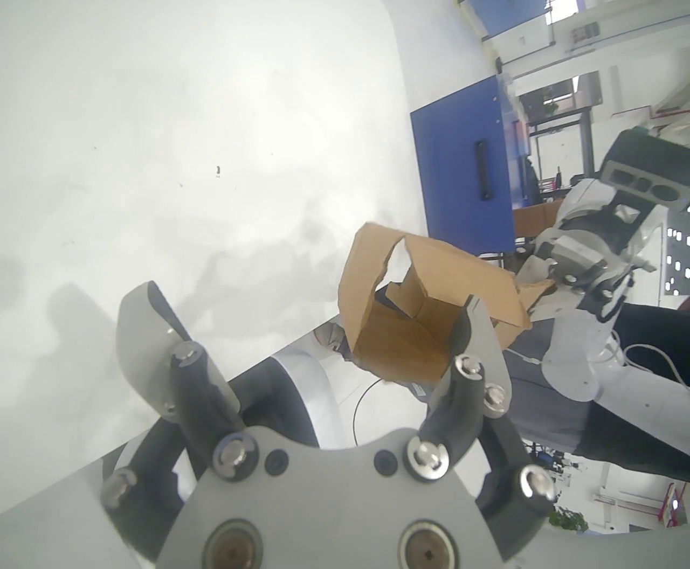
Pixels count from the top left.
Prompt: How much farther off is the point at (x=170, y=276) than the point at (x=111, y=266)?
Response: 3.2 cm

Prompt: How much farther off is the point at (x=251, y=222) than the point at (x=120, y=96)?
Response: 9.2 cm

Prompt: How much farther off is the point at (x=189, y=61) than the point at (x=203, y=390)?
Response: 17.1 cm

